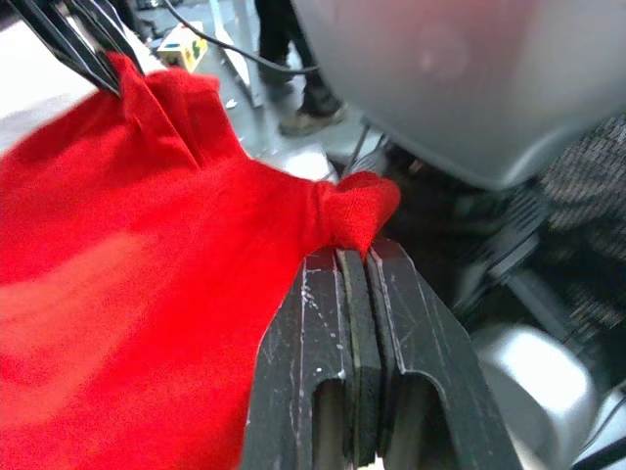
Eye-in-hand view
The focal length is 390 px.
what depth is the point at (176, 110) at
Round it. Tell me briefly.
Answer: About 17 centimeters from the camera.
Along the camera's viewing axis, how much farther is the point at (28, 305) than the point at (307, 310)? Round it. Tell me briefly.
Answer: By about 6 centimeters.
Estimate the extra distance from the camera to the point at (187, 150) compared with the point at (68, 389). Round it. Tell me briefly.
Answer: I'd say 6 centimeters.
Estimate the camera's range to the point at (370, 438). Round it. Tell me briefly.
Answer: The point at (370, 438) sits about 6 centimeters away.
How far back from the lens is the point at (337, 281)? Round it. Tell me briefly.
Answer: Maybe 7 centimeters.
